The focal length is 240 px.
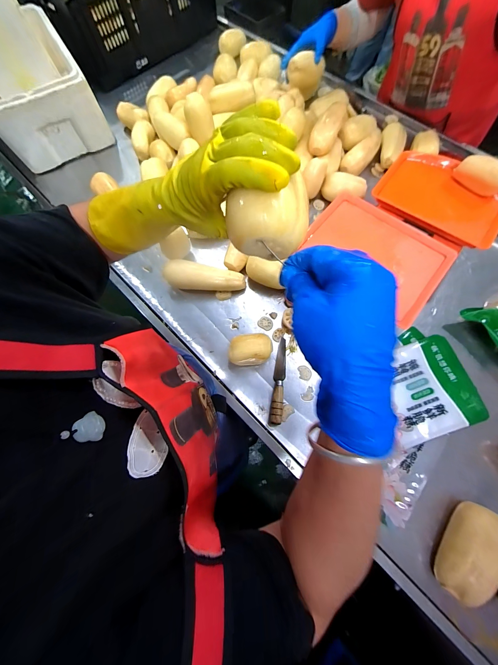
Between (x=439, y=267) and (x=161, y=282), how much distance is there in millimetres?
665

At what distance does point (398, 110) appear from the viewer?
0.77 meters

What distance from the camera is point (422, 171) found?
600 millimetres

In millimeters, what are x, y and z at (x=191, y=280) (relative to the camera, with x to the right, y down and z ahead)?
(-147, -133, 606)

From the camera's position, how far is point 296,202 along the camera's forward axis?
0.22 m

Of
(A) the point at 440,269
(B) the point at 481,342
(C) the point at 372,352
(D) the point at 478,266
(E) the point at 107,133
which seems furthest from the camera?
(E) the point at 107,133

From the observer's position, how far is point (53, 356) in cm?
18.5

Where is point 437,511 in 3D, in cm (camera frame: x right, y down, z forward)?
(36.2, 34.3, 45.5)

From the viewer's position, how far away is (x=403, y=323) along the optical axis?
474mm

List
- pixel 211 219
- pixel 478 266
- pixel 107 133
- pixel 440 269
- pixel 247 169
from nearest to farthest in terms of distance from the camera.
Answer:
pixel 247 169 → pixel 211 219 → pixel 440 269 → pixel 478 266 → pixel 107 133

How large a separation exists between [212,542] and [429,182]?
83.9 centimetres

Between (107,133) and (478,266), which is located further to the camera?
(107,133)

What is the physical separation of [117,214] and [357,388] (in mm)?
327

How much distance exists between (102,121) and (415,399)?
45.95 inches

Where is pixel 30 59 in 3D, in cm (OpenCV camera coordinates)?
(-57.8, -71.9, 62.7)

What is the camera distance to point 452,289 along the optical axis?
2.026ft

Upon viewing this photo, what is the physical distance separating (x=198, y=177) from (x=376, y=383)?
0.22 m

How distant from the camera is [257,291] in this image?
2.116 feet

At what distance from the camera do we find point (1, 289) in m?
0.18

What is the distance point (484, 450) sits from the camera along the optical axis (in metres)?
0.49

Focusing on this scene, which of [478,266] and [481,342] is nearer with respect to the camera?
[481,342]

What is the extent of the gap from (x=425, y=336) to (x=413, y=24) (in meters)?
0.79

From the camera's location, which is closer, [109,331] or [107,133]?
[109,331]
